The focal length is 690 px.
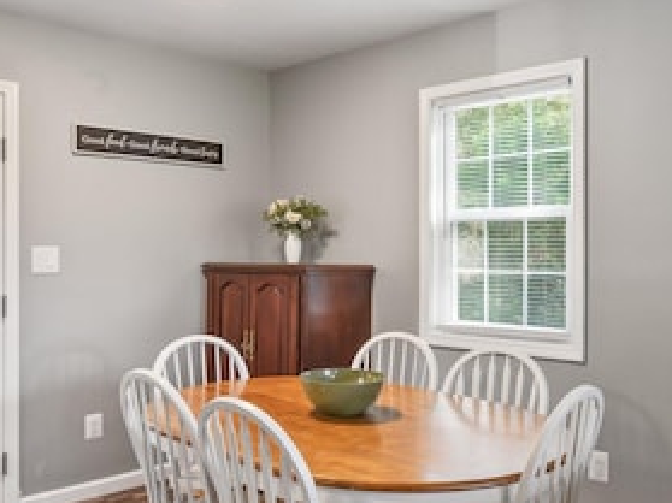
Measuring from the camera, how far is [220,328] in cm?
392

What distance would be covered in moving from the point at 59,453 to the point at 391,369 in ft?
5.65

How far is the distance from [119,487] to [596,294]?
103 inches

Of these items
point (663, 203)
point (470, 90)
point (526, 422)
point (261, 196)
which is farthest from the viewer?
point (261, 196)

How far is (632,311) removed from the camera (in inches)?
109

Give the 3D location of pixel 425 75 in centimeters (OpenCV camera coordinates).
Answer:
(46, -89, 355)

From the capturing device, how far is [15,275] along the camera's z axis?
11.1ft

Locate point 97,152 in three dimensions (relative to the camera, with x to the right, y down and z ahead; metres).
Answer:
(-1.22, -0.51, 3.68)

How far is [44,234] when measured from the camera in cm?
350

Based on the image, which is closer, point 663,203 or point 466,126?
point 663,203

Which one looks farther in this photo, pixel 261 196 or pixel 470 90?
pixel 261 196

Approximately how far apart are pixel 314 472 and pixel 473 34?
2.38 m

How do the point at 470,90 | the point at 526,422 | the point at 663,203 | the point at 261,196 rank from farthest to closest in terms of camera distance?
the point at 261,196
the point at 470,90
the point at 663,203
the point at 526,422

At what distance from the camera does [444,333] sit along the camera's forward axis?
3.45 meters

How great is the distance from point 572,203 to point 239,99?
220cm

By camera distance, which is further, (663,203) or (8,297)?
(8,297)

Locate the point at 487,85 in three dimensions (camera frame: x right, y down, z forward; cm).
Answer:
(72, -78, 325)

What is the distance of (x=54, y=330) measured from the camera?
3.53 metres

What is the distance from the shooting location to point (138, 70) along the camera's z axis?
3.83 m

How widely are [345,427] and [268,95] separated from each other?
278 centimetres

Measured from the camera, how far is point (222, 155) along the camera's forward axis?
4185 mm

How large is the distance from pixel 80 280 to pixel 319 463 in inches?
88.5

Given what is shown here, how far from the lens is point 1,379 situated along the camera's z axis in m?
3.35
